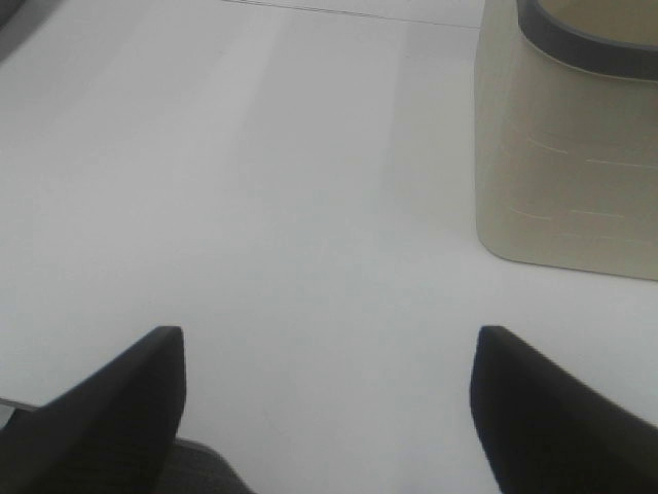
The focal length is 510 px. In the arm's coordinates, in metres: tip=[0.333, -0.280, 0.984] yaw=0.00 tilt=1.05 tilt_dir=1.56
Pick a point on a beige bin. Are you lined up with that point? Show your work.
Beige bin: at (559, 175)
Going straight down, the gripper lands: below the image
Gap right in the image ≈ 0.159 m
Gap up in the image ≈ 0.189 m
Image right, in the arm's axes = (cos(yaw), sin(yaw)) = (cos(0.00), sin(0.00)) = (1.000, 0.000)
Image up, in the arm's axes = (-sin(yaw), cos(yaw)) = (0.000, 1.000)
Move = gap right × image right + gap up × image up = 0.159 × (1.000, 0.000) + 0.189 × (0.000, 1.000) = (0.159, 0.189) m
Goal = tip + move = (0.333, -0.280) + (0.159, 0.189) = (0.492, -0.091) m
Length of the move = √(0.159² + 0.189²) = 0.247 m
Lined up (within 0.02 m)? 0.247 ≥ 0.02, so no
